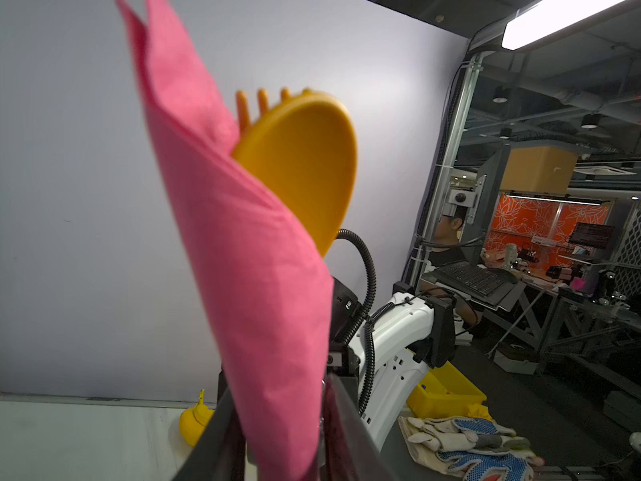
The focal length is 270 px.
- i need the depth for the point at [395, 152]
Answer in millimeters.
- Close to 703 millimeters.
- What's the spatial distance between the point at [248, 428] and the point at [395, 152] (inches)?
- They're about 28.2 inches apart.
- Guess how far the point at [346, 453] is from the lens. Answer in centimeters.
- The point at [346, 453] sits about 6.4 centimeters away.
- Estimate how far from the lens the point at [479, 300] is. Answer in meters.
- The camera is 0.686 meters from the point at [479, 300].
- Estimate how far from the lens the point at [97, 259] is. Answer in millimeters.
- It's 560 millimeters away.
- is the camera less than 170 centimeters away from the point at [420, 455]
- yes
